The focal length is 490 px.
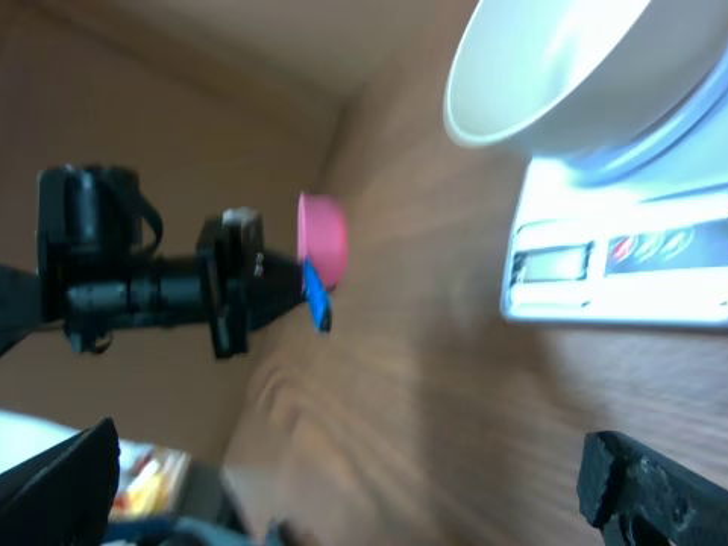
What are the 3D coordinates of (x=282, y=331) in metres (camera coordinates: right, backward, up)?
(-0.144, -0.875, -0.104)

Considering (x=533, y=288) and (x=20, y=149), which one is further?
(x=20, y=149)

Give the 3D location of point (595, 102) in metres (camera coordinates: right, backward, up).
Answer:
(0.100, -0.213, 0.074)

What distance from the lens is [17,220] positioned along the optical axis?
826 millimetres

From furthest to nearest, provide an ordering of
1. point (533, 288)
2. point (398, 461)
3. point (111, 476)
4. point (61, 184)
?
point (398, 461) → point (61, 184) → point (533, 288) → point (111, 476)

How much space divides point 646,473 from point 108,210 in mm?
380

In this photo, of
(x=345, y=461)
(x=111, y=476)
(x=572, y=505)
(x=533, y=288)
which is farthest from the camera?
(x=345, y=461)

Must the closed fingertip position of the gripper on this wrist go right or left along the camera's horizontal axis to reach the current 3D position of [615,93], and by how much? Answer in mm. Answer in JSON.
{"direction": "right", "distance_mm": 109}

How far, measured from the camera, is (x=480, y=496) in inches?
12.46

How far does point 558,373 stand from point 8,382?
2.931 feet

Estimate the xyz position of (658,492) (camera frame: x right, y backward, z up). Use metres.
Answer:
(0.044, -0.074, -0.033)

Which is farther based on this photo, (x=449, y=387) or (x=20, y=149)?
(x=20, y=149)

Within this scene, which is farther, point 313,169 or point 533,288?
point 313,169

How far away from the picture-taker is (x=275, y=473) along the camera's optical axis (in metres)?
0.663

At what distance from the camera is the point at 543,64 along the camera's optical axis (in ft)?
1.073

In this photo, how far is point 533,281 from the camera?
0.314 metres

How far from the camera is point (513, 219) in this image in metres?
0.388

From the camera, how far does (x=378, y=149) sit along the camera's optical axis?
2.422 feet

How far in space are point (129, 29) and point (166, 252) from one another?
1.404 feet

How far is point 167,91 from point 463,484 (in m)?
0.886

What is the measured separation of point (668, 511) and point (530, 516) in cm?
23.6

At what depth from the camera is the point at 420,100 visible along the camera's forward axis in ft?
2.144

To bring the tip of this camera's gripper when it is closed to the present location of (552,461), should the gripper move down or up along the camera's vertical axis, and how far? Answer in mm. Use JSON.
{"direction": "down", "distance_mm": 72}

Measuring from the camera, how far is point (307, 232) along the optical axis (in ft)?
1.140

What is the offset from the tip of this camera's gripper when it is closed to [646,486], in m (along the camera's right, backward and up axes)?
(0.046, 0.018, 0.001)

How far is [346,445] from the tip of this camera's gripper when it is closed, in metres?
0.439

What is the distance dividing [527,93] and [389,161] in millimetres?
360
